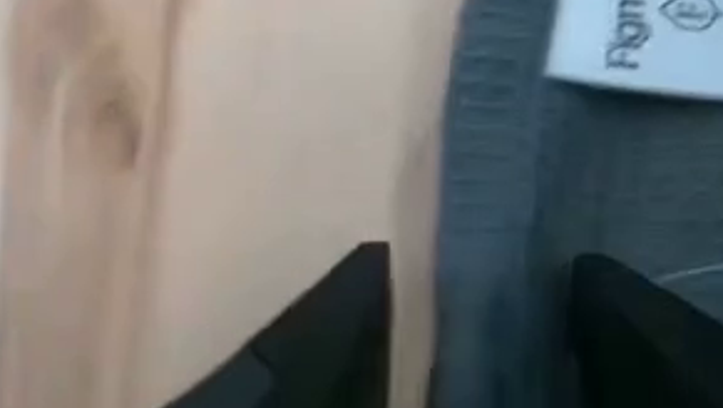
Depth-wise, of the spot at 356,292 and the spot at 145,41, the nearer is the spot at 356,292.
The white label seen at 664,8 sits 115 mm from the camera.
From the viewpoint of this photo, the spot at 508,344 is 111 mm away.
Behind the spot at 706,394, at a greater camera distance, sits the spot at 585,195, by 48 mm.
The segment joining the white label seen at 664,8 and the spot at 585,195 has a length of 30 mm.
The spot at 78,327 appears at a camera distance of 133 mm.
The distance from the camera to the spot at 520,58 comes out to 115 mm.
